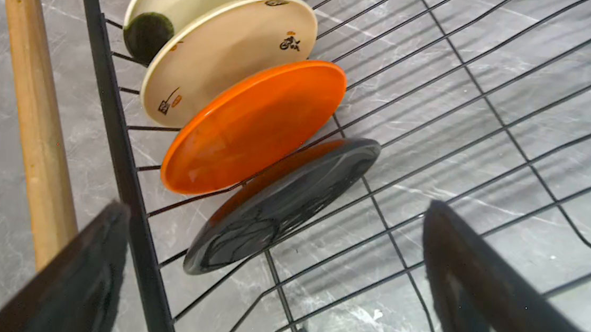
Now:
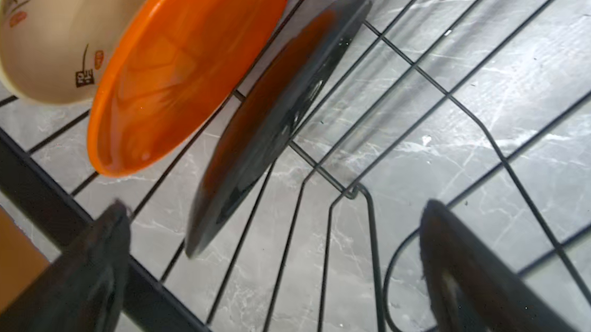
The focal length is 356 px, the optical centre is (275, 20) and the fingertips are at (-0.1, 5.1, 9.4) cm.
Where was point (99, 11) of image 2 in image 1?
[198, 72]
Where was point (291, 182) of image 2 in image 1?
[246, 297]
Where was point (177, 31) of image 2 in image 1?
[225, 116]
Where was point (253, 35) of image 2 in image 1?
[276, 147]
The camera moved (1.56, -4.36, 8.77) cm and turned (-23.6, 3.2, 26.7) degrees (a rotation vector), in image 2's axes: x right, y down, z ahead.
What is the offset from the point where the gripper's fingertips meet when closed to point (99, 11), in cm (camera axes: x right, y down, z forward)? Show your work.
In image 1: (198, 72)
Lens distortion: small
With the camera's turn undone = (198, 72) rotated by (23.6, -3.2, -26.7) degrees = (175, -37)
Shift in x = 175 - 99 = 76 px
Pixels from centre = 175 - 275 = -100 px
Depth = (focal length * move right - pixels from centre * move ahead) / shift = (356 * 1.56 - (-100) * 8.77) / 76 = (555.36 - (-877)) / 76 = 1432.36 / 76 = 18.8 cm
Right of the camera = (x - centre x) * depth / focal length = (99 - 275) * 18.8 / 356 = -9.3 cm
Down from the camera = (y - centre y) * depth / focal length = (11 - 20) * 18.8 / 356 = -0.5 cm
From the fingertips = (right, down, depth) - fingertips = (-9.3, -0.5, 18.8) - (-0.1, 5.1, 9.4) = (-9.2, -5.6, 9.4) cm
If I closed now, would that point be between the fingertips? no
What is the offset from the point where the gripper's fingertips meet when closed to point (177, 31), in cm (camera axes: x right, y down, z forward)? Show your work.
In image 1: (225, 116)
Lens distortion: small, but non-square pixels can throw off triangulation
Estimated depth: about 16.4 cm
Right of the camera = (x - centre x) * depth / focal length = (177 - 275) * 16.4 / 356 = -4.5 cm
Down from the camera = (y - centre y) * depth / focal length = (31 - 20) * 16.4 / 356 = 0.5 cm
From the fingertips = (right, down, depth) - fingertips = (-4.5, 0.5, 16.4) - (-0.1, 5.1, 9.4) = (-4.4, -4.6, 7.0) cm
If I closed now, would that point be between the fingertips? no
